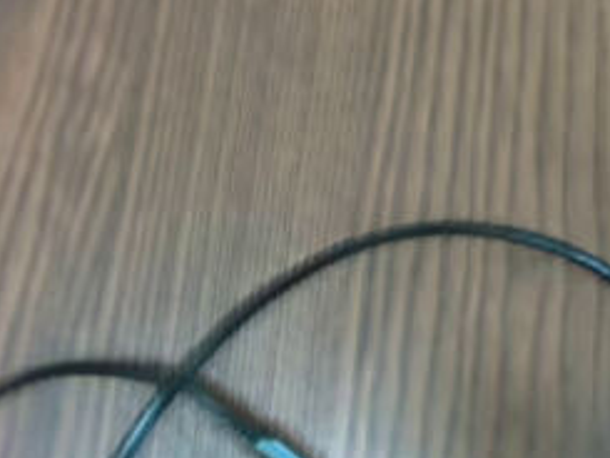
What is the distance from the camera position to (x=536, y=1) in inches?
11.71

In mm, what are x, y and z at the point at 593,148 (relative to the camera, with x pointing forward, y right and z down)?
(281, 104, -29)

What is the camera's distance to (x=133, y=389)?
0.293 meters

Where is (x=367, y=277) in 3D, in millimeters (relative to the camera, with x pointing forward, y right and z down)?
(286, 23, 17)

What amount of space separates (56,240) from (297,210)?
0.293 feet

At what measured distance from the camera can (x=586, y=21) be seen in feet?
0.959

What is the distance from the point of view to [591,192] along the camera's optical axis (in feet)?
0.912

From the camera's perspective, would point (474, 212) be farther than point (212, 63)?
No

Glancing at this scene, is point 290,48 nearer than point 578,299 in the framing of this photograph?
No

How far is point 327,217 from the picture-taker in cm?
29.4

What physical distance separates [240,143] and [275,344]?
0.249 feet

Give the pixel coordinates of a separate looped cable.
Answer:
[446,227]

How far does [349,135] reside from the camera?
29.9cm

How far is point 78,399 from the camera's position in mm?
296

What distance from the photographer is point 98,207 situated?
31.1 cm

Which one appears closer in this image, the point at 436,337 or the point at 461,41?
the point at 436,337

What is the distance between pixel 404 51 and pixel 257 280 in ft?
0.331

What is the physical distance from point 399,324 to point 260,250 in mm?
57
